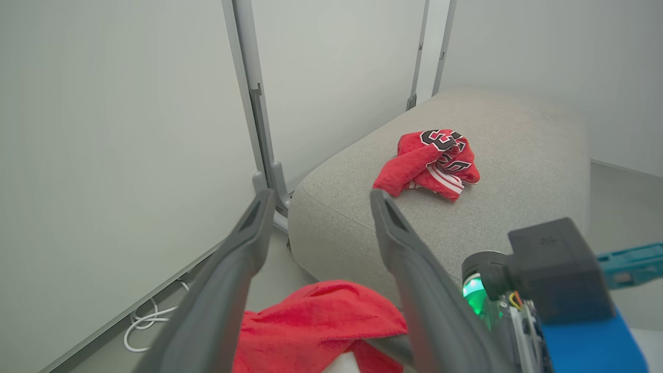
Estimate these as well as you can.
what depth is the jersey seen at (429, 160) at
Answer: About 0.432 metres
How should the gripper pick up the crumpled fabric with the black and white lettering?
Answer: Pinch a raised fold of the cloth between the fingers and lift it gently.
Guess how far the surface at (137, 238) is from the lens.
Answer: About 0.571 metres
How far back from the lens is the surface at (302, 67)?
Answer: About 0.787 metres
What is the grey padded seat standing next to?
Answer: Pale upright panels
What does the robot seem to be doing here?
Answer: Picking up or tidying clothes
